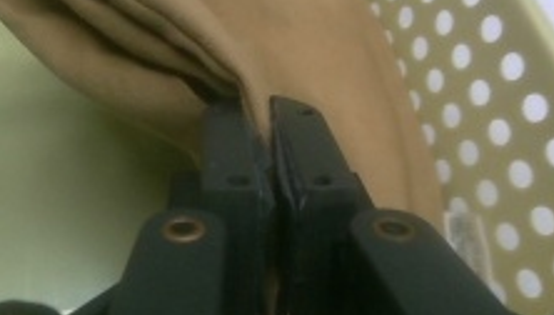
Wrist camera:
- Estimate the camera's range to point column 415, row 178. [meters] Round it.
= 0.20
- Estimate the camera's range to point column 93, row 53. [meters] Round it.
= 0.12
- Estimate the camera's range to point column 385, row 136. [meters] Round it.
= 0.21
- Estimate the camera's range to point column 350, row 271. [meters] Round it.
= 0.08
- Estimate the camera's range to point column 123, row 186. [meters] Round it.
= 0.19
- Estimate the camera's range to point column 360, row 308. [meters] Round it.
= 0.08
